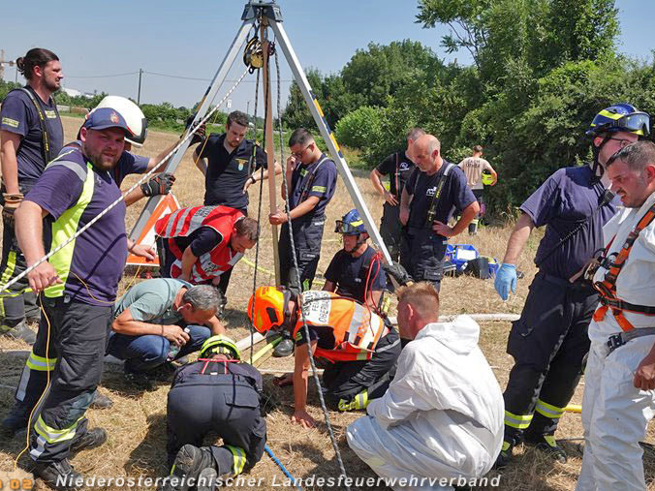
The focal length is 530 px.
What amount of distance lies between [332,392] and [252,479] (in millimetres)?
1217

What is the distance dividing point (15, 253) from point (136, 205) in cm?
667

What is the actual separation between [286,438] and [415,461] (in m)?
1.15

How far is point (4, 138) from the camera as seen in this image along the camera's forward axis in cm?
453

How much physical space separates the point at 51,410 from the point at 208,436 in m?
1.22

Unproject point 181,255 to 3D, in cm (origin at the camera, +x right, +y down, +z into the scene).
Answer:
(-146, 10, 532)

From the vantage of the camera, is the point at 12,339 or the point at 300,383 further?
the point at 12,339

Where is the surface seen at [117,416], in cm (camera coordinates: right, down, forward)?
(-158, 129, 397)

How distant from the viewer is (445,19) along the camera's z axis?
28.2 metres

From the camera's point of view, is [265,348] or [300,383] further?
[265,348]

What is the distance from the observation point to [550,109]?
13.6 m

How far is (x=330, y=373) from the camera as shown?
15.0 feet

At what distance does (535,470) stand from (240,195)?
4.06 m

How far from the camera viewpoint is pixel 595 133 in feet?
11.8

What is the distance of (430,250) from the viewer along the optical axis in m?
5.28

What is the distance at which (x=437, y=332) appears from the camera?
310cm

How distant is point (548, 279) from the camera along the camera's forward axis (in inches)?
150

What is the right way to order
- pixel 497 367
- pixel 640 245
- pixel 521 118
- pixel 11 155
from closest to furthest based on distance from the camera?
pixel 640 245 < pixel 11 155 < pixel 497 367 < pixel 521 118

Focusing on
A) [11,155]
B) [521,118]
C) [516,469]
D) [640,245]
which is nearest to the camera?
[640,245]

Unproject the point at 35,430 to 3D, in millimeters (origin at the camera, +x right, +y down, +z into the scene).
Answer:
(-1735, 1099, 3116)

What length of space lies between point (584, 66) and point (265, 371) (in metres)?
13.4

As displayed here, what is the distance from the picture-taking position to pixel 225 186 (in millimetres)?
6047

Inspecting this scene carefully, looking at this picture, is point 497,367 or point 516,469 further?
point 497,367
